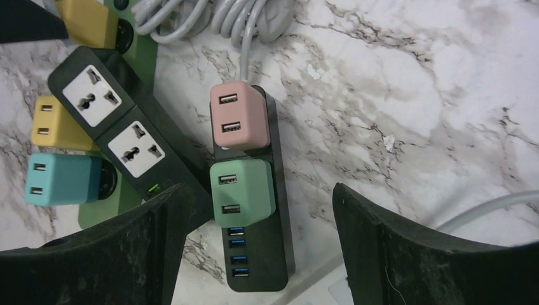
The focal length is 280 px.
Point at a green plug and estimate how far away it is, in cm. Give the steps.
Location: (241, 192)
Opposite edges: (238, 160), (247, 225)
Size in the image = √((247 - 238)² + (225 - 160)²) = 66 px
Actual size ≈ 4.1 cm
Distance = focal length · actual size / size in the image = 280 · 4.1 / 66 = 17.4 cm
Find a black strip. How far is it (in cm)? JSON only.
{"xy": [270, 267], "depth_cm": 20.5}
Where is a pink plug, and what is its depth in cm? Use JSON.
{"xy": [236, 115], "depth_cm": 18.0}
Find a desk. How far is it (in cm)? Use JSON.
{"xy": [413, 94], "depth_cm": 21.8}
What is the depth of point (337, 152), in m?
0.229
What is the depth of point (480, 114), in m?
0.205
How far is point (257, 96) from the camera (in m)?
0.198
